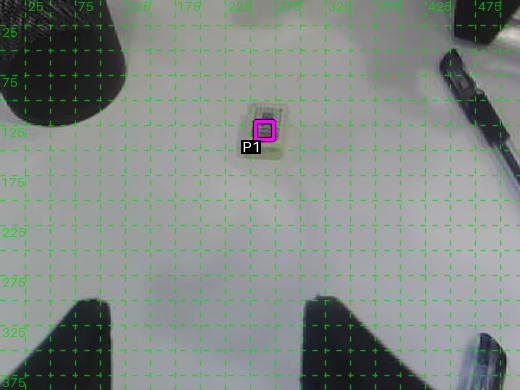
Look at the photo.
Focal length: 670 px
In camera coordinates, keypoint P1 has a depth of 36.9 cm.
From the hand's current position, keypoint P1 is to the right.
